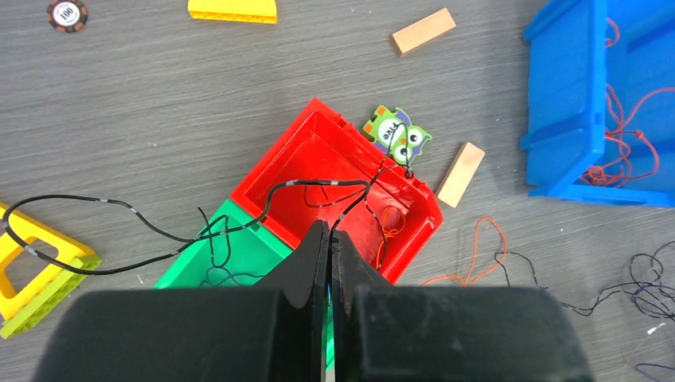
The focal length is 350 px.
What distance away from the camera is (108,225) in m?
0.365

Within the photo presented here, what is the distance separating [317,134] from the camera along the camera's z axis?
384mm

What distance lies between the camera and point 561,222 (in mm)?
412

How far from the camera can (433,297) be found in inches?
1.66

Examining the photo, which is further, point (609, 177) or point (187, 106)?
point (609, 177)

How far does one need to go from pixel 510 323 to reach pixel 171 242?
387 millimetres

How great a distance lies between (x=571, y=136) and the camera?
33.1 centimetres

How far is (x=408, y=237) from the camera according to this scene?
1.164ft

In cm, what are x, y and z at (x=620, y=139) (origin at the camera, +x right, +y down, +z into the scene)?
(34.1, -6.2, 41.2)

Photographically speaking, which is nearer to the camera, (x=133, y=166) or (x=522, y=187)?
(x=133, y=166)

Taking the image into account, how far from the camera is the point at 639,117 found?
0.403 m

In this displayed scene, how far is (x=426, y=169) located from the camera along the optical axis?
0.401 metres

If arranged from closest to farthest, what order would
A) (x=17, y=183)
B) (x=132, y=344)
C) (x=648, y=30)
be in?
(x=132, y=344) < (x=17, y=183) < (x=648, y=30)

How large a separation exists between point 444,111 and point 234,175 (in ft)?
0.834

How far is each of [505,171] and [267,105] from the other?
0.950 ft

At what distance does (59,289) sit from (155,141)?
17.2 centimetres

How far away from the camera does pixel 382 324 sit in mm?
40

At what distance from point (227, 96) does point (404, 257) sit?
26.1 cm

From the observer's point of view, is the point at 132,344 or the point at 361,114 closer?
the point at 132,344

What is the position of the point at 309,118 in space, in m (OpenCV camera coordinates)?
(-0.025, -0.067, 0.319)

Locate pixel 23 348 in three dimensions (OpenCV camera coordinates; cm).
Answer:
(-32.1, 16.1, 34.9)

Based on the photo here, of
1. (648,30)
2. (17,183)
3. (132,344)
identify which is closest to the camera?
(132,344)

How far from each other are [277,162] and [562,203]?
0.343m
